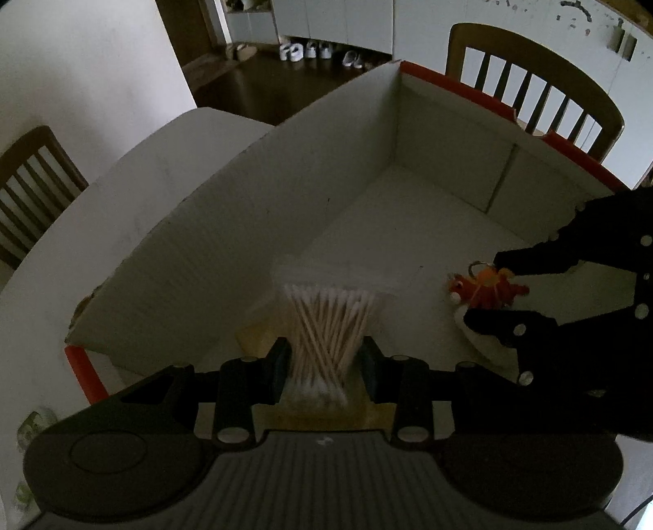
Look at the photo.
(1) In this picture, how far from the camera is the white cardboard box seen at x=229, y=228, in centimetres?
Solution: Roughly 16.0 centimeters.
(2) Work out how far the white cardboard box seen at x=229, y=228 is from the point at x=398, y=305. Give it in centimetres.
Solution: Roughly 12.3 centimeters.
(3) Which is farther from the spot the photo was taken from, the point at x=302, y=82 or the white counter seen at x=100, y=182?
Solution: The point at x=302, y=82.
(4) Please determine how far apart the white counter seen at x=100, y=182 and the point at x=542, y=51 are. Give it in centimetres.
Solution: Roughly 85.4 centimeters.
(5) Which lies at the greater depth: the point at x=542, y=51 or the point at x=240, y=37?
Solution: The point at x=240, y=37.
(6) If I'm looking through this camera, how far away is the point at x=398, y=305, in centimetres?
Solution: Roughly 20.8 centimeters.
